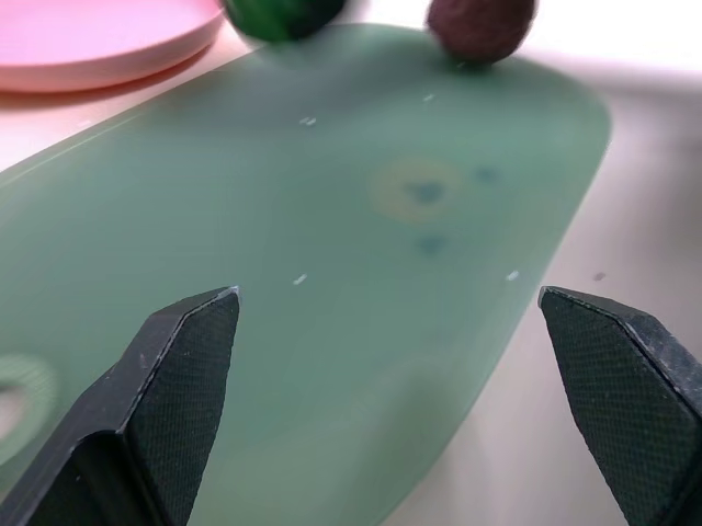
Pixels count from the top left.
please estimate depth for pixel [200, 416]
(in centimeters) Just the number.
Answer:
7.6
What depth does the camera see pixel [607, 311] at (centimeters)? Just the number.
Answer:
7.8
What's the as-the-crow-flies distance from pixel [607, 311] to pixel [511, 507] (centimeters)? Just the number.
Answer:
6.1
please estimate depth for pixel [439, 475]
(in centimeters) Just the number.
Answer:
11.3
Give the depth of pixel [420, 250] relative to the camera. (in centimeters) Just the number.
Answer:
16.4
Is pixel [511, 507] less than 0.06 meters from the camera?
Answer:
No
